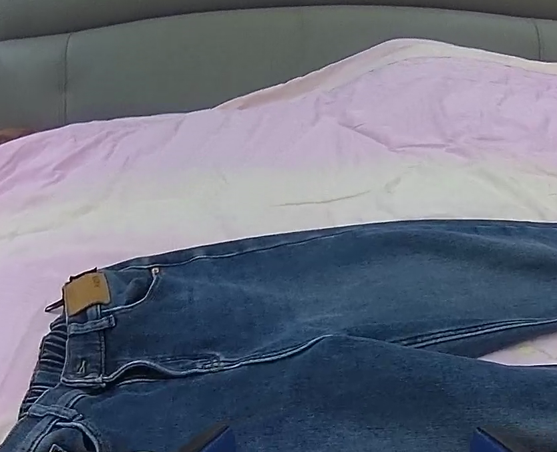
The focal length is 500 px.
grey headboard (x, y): x=296, y=22
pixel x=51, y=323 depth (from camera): 48 cm.
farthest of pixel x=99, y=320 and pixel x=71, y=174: Pixel x=71, y=174.
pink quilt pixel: x=350, y=155
